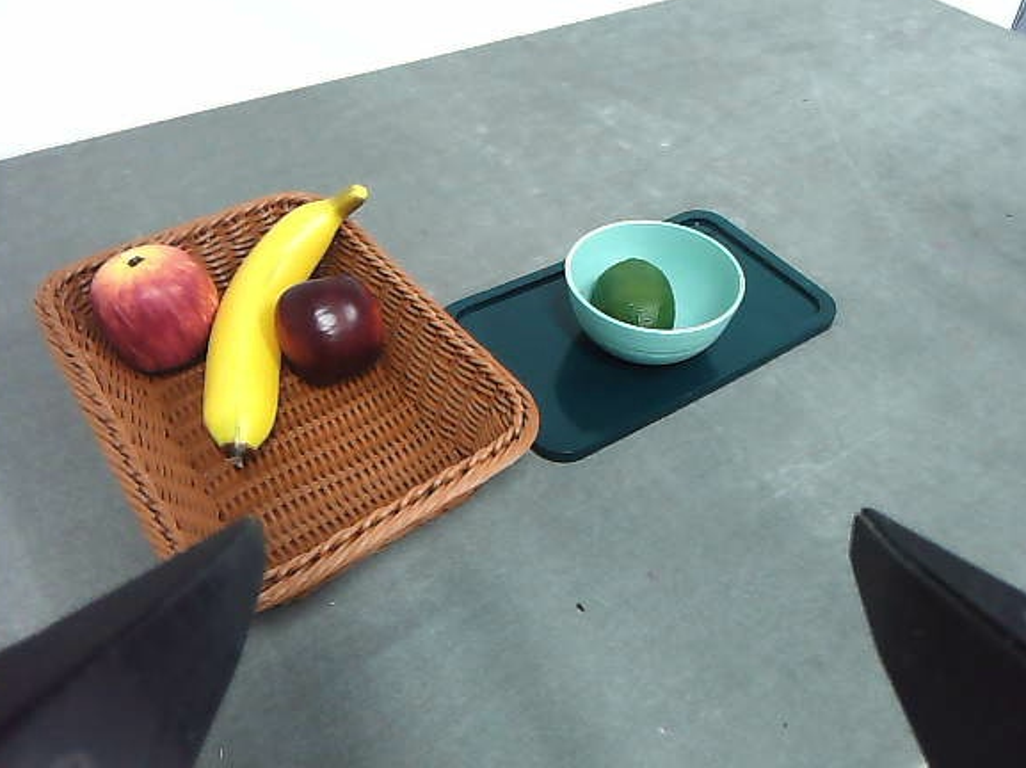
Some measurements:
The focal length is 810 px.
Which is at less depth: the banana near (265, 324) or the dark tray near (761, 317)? banana
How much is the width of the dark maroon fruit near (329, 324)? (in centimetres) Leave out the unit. 6.2
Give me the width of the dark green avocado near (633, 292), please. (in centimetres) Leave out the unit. 5.4
